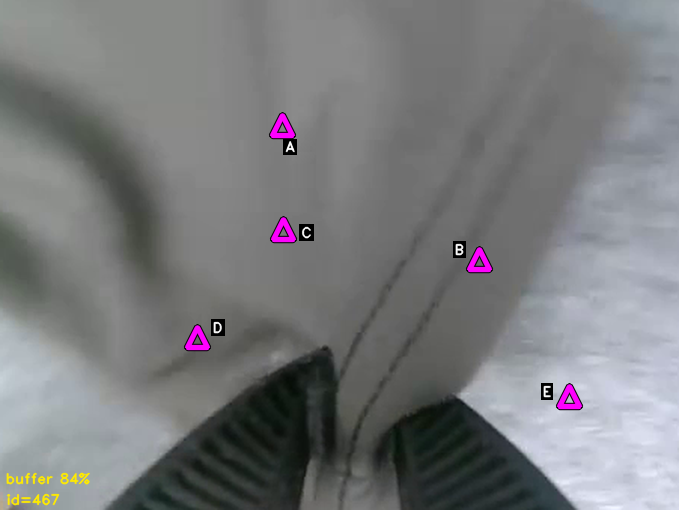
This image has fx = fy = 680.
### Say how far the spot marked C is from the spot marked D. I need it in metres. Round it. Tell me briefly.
It's about 0.04 m.

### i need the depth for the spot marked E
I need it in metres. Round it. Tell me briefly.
0.19 m from the camera.

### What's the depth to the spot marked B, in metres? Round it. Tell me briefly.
Roughly 0.15 m from the viewpoint.

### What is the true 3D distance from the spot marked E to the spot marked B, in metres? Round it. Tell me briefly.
Looks like 0.07 m.

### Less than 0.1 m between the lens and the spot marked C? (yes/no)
no

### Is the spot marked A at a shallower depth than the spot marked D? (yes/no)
yes

